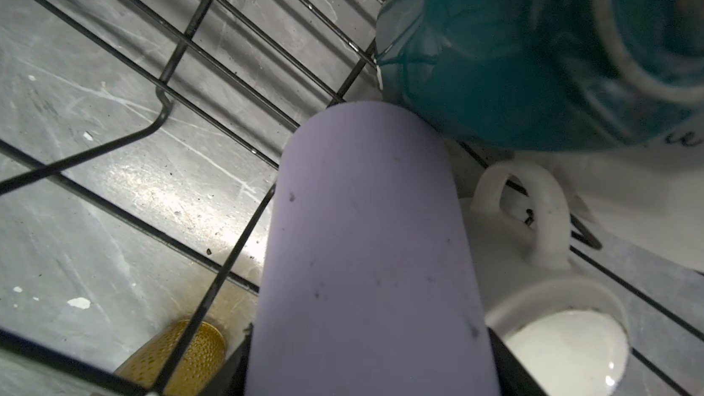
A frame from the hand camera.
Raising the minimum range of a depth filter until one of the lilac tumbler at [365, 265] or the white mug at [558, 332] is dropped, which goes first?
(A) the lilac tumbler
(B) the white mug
A
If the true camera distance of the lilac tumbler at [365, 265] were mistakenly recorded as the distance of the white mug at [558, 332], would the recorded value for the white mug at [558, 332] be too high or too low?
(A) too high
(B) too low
B
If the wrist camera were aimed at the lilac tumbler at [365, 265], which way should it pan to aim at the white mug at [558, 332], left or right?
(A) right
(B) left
A
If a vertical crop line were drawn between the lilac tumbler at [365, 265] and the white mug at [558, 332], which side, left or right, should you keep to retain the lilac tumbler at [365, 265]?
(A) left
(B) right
A
